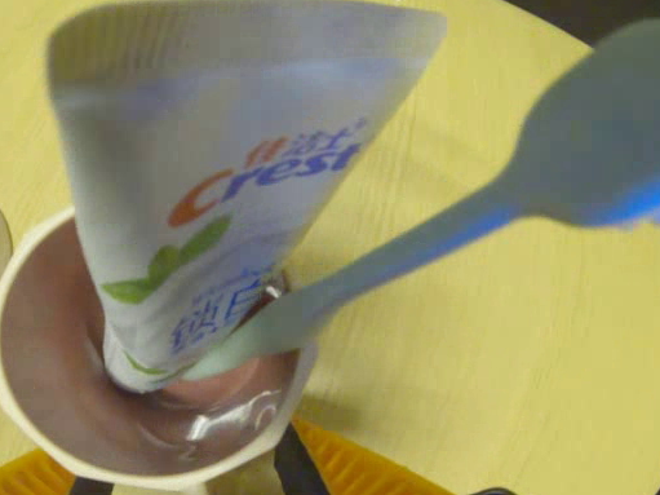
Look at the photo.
Going straight from the surface at (58, 334) to the surface at (486, 140) covers 0.249 metres.
The surface at (486, 140) lies at roughly 0.240 metres from the camera.
The depth of the surface at (495, 30) is 0.281 metres.
Of the surface at (508, 122) and the surface at (497, 275), the one sitting further away is the surface at (508, 122).
